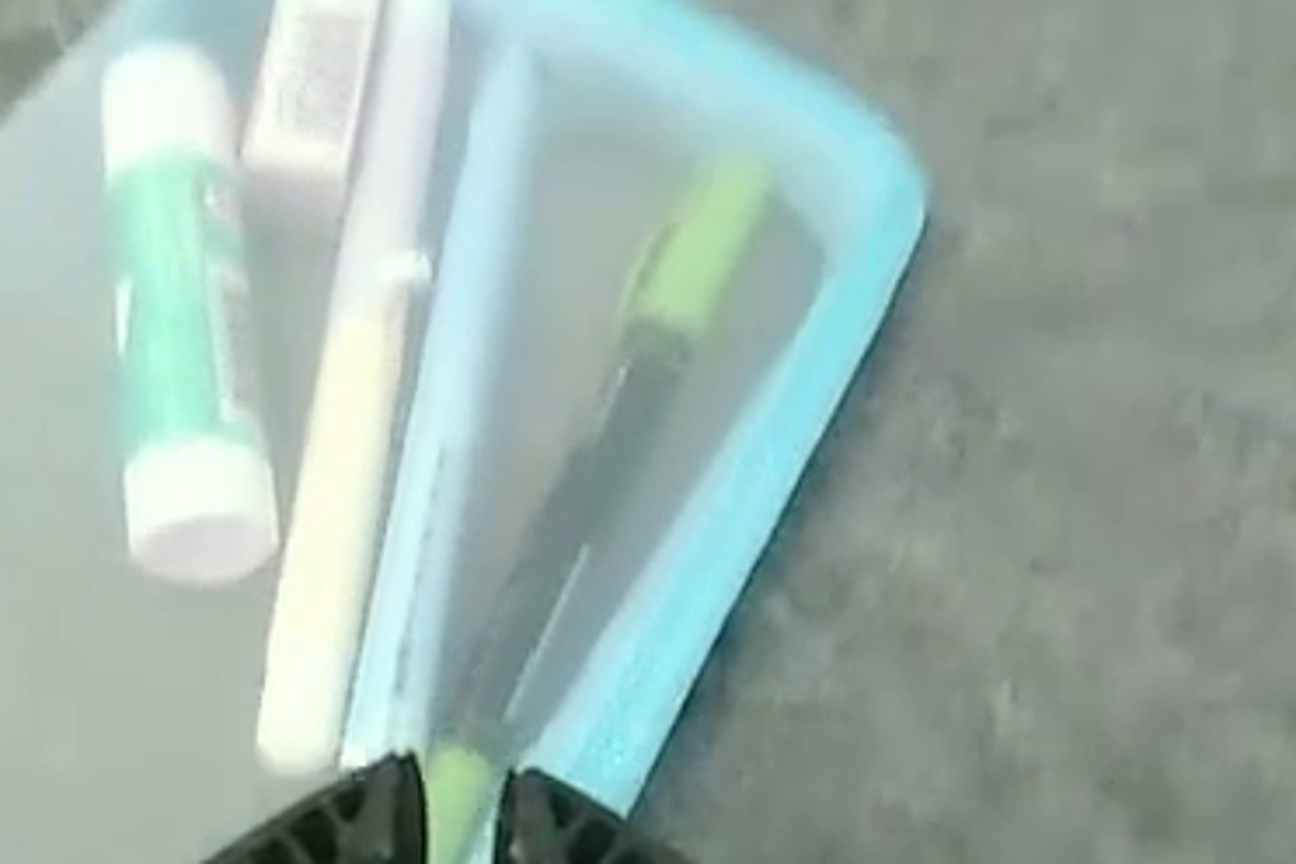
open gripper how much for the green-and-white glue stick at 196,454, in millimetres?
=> Around 20 millimetres.
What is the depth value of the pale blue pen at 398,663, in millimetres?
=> Around 223 millimetres.
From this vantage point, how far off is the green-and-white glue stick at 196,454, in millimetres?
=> Around 229 millimetres.
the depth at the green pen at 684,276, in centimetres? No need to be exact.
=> Around 26 centimetres.
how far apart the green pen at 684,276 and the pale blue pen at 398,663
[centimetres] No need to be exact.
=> Around 9 centimetres.
